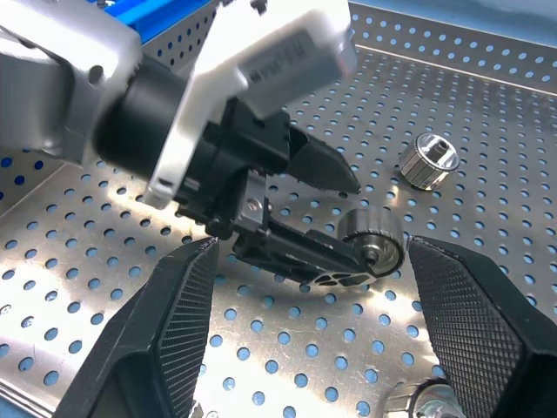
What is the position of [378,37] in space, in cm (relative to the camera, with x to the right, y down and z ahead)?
(11.7, -19.1, 38.2)

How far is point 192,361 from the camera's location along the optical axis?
0.257ft

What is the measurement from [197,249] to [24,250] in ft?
0.538

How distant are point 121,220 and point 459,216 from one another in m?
0.229

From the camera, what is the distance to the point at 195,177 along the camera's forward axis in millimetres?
142

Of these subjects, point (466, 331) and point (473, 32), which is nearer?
point (466, 331)

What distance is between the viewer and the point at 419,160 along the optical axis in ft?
0.784

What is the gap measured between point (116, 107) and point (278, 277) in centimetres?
12.4

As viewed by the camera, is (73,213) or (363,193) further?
(363,193)

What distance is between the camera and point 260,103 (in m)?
0.119

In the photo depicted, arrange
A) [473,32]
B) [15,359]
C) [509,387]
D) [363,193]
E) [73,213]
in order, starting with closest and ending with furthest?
1. [509,387]
2. [15,359]
3. [73,213]
4. [363,193]
5. [473,32]

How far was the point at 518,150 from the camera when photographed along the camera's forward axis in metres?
0.297

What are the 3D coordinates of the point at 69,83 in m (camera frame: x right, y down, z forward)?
(-0.065, -0.040, 0.109)

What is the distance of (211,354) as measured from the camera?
17.2 centimetres

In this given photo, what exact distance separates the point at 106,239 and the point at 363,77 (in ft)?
0.943

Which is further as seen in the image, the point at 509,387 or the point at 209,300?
the point at 209,300

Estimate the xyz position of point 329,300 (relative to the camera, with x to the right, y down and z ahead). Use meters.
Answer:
(0.032, 0.052, 0.195)

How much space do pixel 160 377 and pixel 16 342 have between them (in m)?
0.152

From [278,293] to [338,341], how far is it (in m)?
0.041

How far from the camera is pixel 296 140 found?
206 millimetres

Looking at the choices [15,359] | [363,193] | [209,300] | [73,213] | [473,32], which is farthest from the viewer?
[473,32]

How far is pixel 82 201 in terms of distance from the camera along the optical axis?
0.729ft

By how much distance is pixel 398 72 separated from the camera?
0.364 meters
